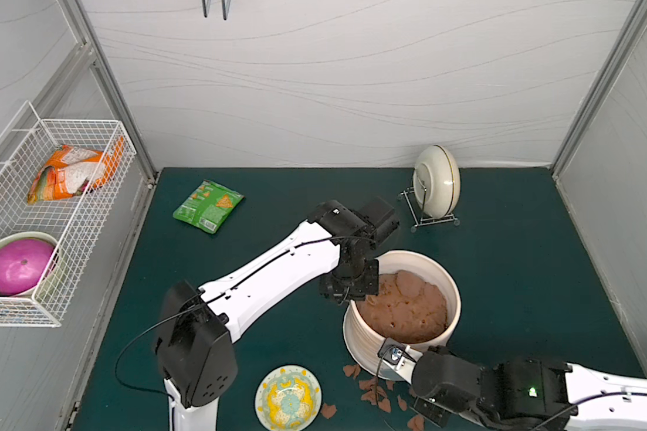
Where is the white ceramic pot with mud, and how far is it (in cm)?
(417, 303), 84.6 cm
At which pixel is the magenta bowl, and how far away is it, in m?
(16, 267), 0.579 m
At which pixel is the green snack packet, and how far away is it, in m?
(212, 204), 1.121 m
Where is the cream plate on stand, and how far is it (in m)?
(436, 173), 0.989 m
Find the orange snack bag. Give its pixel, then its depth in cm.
(73, 170), 73.0 cm
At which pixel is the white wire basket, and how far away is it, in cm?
(8, 248), 59.6 cm
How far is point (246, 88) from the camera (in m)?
1.07
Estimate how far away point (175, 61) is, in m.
1.02
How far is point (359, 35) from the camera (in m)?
0.95
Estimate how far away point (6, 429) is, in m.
0.72
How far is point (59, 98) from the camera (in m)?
0.81
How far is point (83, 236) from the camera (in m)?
0.66
